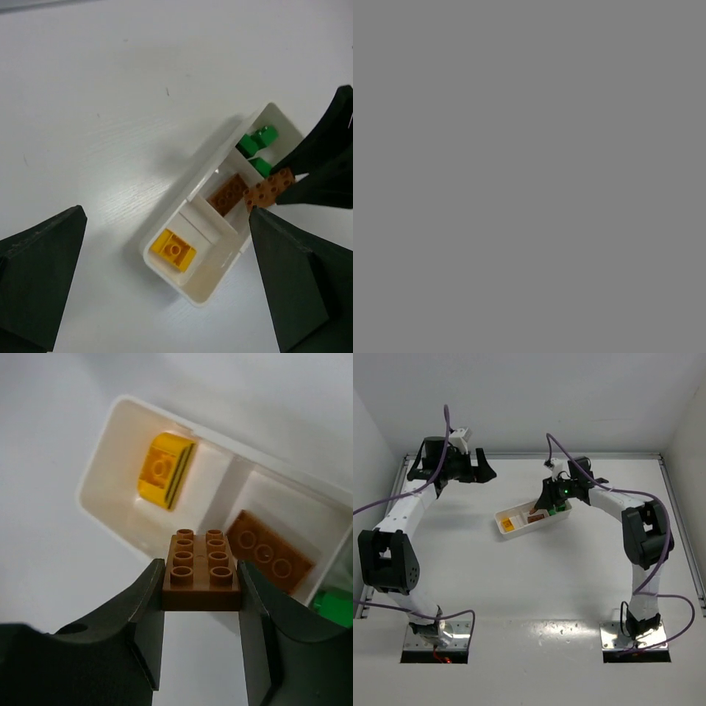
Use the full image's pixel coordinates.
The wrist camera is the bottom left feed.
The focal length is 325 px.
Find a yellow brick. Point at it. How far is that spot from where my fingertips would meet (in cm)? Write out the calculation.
Where the fingertips would meet: pixel (202, 567), depth ≈ 14.9 cm
Yellow brick: pixel (162, 471), depth ≈ 26.7 cm
Ahead = object depth − fingertip depth = 26.7 − 14.9 = 11.8 cm
Right of the fingertips ≈ -3.5 cm
Down from the fingertips ≈ -6.1 cm
Distance = √(ahead² + right² + down²) = √(11.8² + (-3.5)² + (-6.1)²) = 13.7 cm
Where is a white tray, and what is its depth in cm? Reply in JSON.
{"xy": [104, 443], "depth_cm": 25.6}
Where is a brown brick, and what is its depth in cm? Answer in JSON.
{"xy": [201, 569], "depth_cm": 14.2}
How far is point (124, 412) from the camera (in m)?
0.25
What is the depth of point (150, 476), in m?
0.27
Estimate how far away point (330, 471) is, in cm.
22.4
